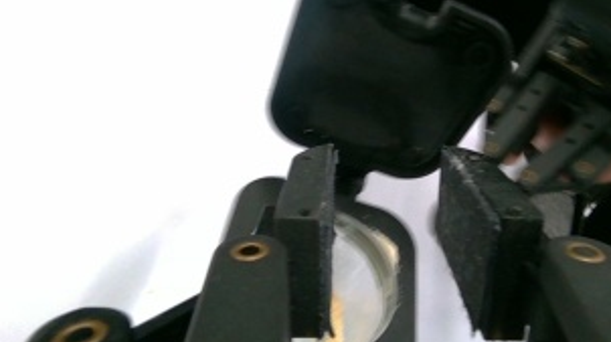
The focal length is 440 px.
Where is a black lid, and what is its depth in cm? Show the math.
Pixel: (393, 69)
Edge pixels: (290, 38), (477, 117)
Span in the image = √((477 − 290)² + (117 − 38)²) = 203 px
Real span ≈ 7.0 cm
Distance from the camera = focal length × real span / span in the image = 440 × 7.0 / 203 = 15.2 cm
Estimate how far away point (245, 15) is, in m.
0.357
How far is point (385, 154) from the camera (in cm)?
17.1
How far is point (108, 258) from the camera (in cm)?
21.2
